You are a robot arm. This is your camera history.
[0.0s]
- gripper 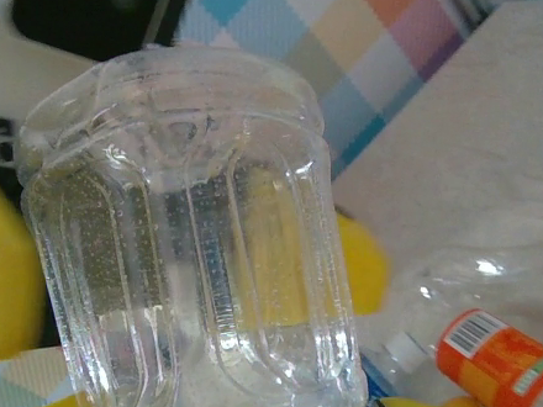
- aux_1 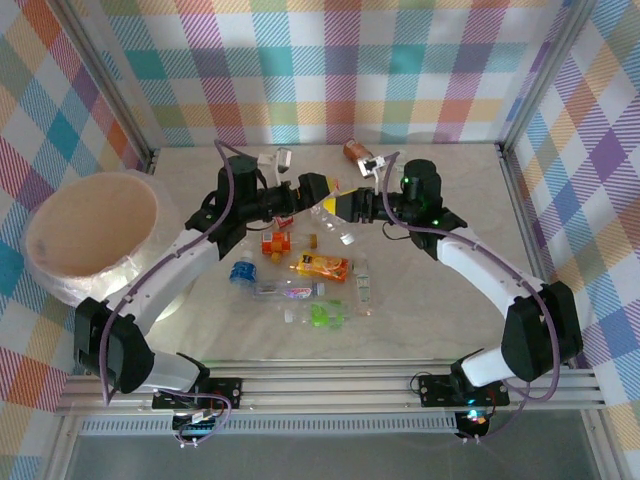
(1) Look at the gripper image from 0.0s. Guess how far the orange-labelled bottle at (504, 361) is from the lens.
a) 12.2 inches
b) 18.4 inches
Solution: a) 12.2 inches
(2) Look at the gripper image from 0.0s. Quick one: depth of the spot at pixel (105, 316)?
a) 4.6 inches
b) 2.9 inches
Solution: b) 2.9 inches
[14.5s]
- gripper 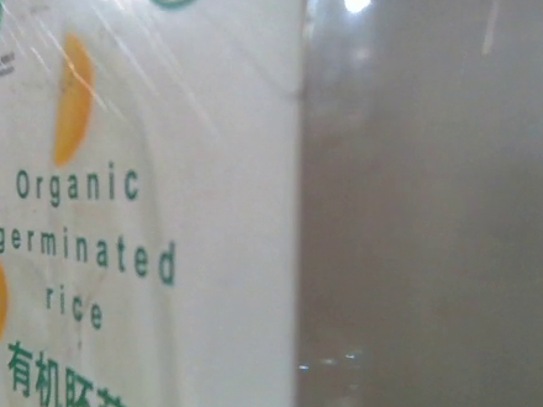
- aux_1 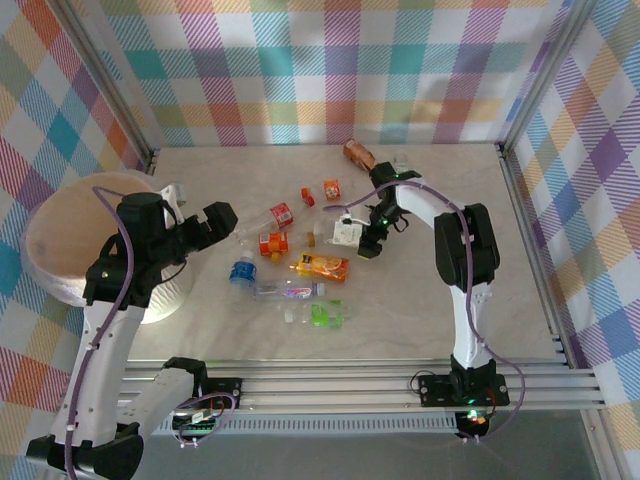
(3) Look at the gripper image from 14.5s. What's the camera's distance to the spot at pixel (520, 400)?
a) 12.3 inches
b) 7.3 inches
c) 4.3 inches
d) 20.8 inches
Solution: c) 4.3 inches
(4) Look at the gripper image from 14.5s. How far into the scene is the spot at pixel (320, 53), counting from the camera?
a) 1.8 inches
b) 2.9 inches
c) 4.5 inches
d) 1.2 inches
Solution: c) 4.5 inches
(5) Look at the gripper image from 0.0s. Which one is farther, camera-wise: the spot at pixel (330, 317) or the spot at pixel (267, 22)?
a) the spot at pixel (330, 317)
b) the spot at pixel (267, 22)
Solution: b) the spot at pixel (267, 22)
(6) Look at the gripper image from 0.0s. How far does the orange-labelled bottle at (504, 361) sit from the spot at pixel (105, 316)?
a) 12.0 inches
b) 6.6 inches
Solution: a) 12.0 inches
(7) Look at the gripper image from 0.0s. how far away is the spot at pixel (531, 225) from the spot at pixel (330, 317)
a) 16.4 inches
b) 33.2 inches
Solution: a) 16.4 inches
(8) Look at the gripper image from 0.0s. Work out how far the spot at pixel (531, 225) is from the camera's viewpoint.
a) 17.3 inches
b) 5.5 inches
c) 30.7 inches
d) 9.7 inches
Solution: a) 17.3 inches
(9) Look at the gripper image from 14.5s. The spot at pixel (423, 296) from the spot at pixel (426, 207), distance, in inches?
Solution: 0.8 inches
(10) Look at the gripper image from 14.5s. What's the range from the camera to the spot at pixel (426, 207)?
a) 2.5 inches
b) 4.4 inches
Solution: b) 4.4 inches
